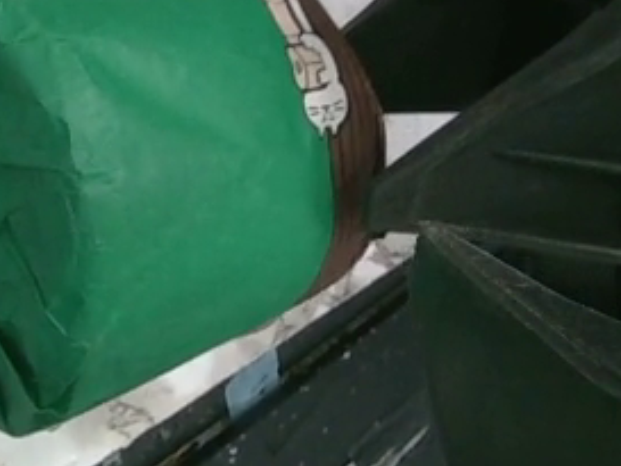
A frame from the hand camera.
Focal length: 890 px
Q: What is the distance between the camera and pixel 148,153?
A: The depth is 18.2 cm.
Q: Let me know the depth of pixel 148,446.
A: 32.6 cm or so.
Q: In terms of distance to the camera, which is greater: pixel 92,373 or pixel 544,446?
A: My answer is pixel 92,373.
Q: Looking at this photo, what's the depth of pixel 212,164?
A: Close to 19.7 cm.
